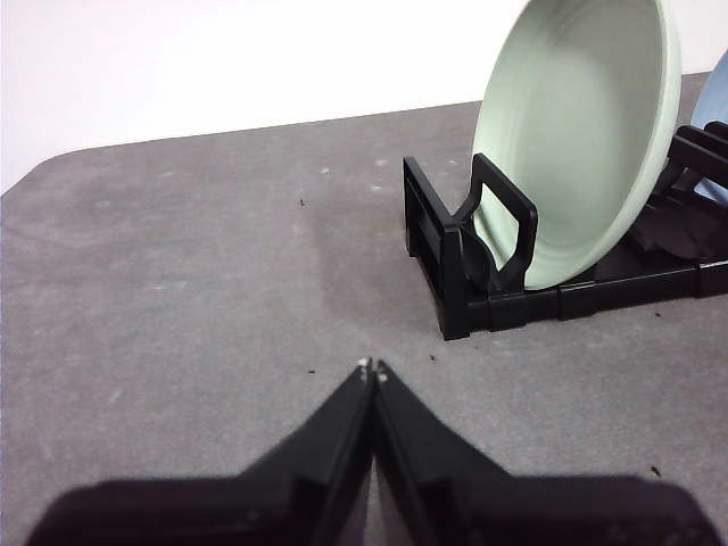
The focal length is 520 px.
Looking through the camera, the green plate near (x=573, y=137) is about 334 millimeters away.
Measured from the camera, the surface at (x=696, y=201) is 383 millimeters away.
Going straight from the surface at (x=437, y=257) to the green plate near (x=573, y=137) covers 118 millimeters.
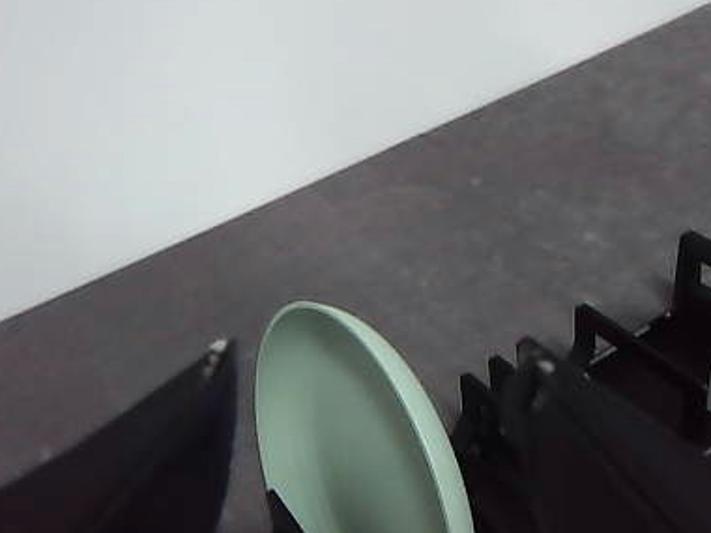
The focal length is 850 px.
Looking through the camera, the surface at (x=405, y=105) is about 930 millimeters away.
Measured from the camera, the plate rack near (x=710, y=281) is 634 millimeters away.
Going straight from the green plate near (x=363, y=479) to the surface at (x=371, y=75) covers 520 millimeters.
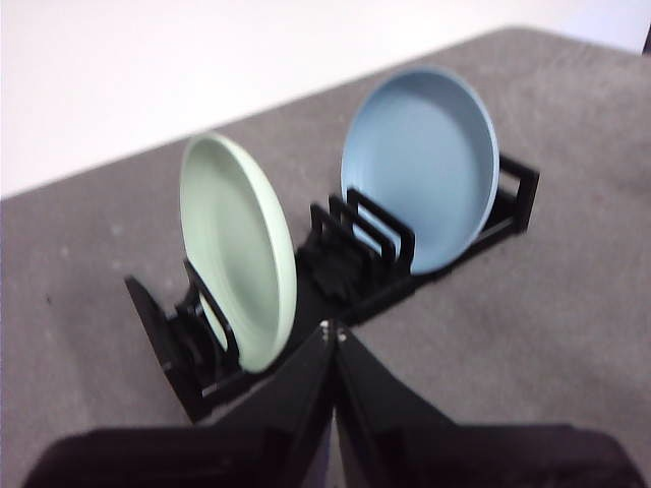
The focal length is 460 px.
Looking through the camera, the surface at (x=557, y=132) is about 666 millimeters away.
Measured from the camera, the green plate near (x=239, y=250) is 424 millimeters away.
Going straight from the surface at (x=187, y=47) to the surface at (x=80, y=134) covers 211 millimeters.
